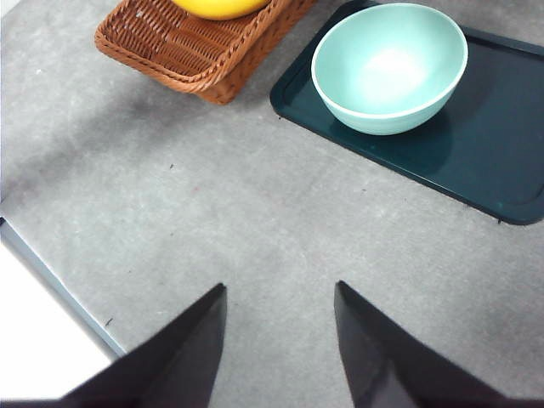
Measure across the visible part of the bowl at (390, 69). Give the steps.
Physical span ≈ 12.0 cm
Edge pixels: (327, 108), (455, 23)
Span in the image = √((455 − 327)² + (108 − 23)²) = 154 px
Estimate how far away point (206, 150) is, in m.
0.394
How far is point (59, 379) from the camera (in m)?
0.324
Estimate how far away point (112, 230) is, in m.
0.379
